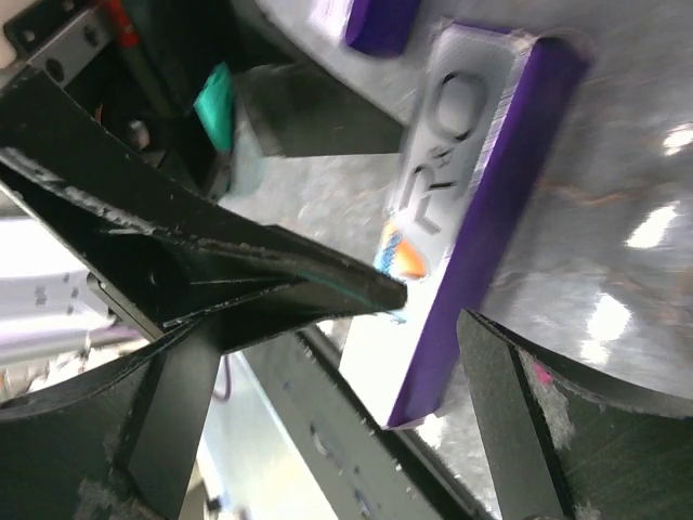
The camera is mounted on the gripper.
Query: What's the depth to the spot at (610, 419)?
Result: It's 6.6 cm away.
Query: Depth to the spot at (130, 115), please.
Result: It's roughly 14.5 cm from the lens.
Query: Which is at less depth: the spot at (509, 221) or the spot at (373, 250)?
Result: The spot at (509, 221) is closer to the camera.
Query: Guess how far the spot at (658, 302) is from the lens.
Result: The camera is 14.3 cm from the spot at (658, 302).
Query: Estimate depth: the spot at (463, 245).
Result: Approximately 17.1 cm.
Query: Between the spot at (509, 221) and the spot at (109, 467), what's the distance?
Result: approx 16.2 cm
